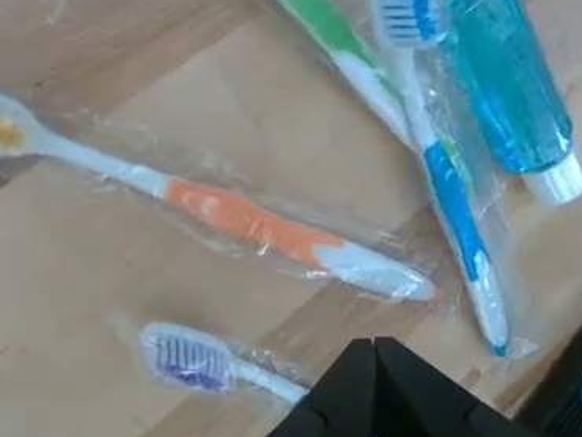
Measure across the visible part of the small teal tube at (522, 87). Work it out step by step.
Physical span ~ 3.0 cm
Endpoints: (473, 109), (551, 76)
Span in pixels = sqrt((551 - 473)**2 + (109 - 76)**2) = 85 px
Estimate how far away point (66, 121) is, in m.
0.131
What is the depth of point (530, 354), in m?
0.258
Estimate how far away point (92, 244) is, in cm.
14.4
